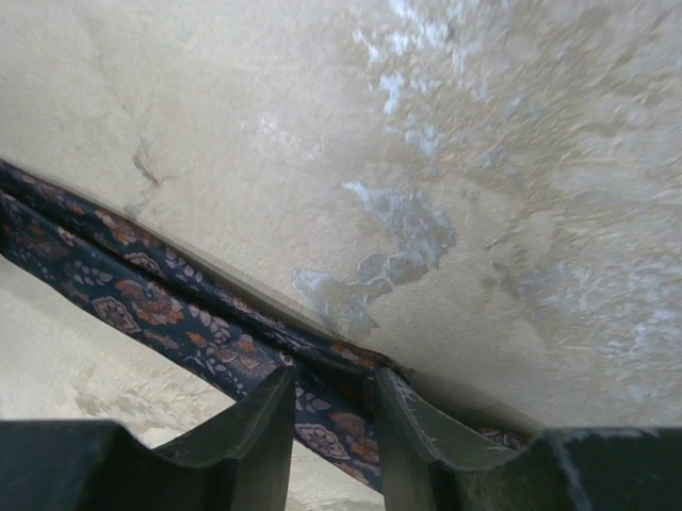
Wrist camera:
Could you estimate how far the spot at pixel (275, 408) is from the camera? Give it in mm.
112
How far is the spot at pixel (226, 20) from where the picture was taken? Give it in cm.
11.8
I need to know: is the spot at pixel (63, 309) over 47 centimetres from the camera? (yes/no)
no
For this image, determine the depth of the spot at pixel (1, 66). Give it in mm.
153
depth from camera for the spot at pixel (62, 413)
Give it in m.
0.247
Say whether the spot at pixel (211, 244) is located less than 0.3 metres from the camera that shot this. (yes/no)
yes
